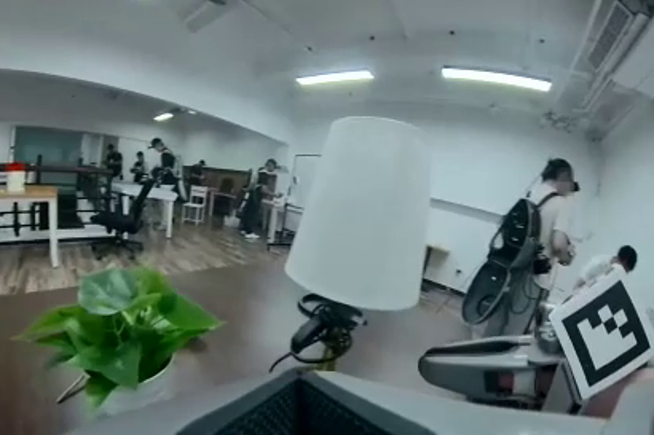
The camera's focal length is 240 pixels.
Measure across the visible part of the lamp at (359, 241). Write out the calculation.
Actual span ≈ 12.8 cm
Edges: (297, 233), (424, 251)
Span in the image = √((424 - 297)² + (251 - 233)²) = 128 px
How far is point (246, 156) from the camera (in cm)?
493.0
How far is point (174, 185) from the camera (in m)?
3.68
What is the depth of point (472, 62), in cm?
210.3
